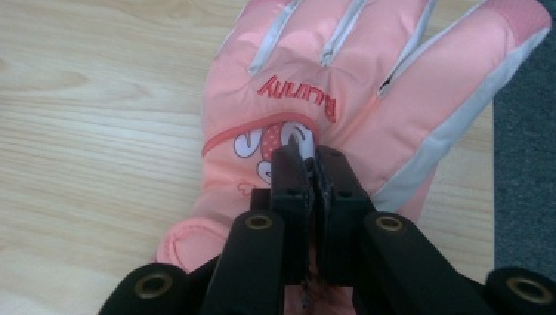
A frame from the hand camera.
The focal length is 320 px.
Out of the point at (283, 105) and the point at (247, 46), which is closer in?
point at (283, 105)
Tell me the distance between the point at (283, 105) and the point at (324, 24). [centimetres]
5.6
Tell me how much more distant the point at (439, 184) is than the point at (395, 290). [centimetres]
10.6
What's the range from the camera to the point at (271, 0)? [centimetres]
17.2
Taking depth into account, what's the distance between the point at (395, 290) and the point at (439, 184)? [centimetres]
12.3
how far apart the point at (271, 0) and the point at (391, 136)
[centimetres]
10.1
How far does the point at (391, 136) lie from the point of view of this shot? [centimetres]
12.5
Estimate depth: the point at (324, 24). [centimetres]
16.2
